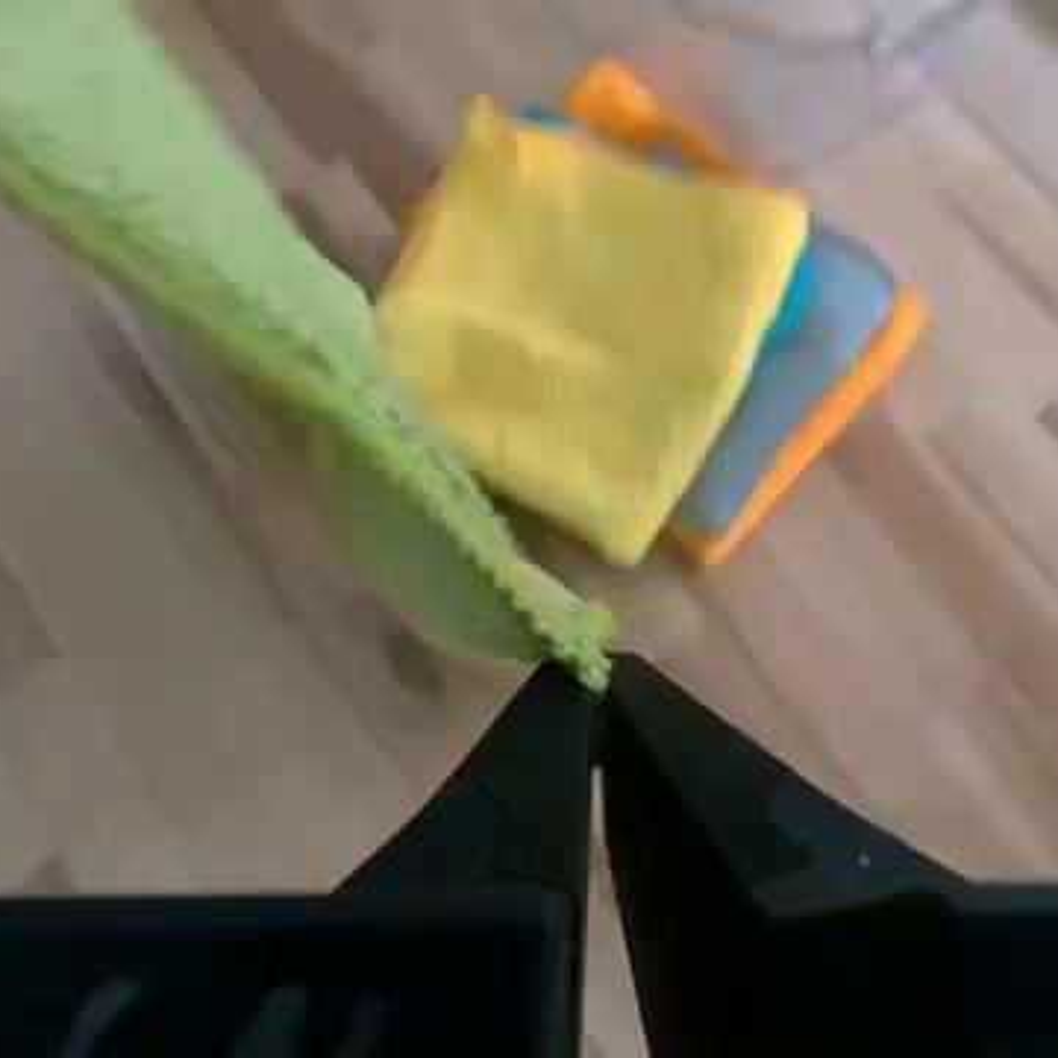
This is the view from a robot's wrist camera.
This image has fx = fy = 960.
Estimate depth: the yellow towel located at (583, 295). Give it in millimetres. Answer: about 374 mm
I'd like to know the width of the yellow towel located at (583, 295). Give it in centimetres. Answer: about 14.7 cm
